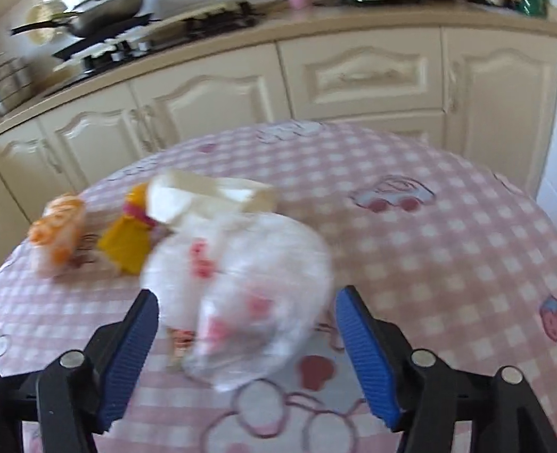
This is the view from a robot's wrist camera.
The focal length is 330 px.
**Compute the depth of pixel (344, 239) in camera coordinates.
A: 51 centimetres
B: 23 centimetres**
B

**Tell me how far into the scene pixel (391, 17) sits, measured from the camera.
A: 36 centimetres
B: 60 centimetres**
B

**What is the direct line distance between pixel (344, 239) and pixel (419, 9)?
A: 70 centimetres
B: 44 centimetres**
A

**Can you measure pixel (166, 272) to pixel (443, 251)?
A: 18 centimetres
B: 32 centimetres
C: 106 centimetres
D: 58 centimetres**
A

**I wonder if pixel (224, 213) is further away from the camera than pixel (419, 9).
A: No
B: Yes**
A

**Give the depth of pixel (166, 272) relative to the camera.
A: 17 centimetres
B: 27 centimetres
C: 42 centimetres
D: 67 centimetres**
A

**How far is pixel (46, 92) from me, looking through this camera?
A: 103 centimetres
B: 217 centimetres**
A

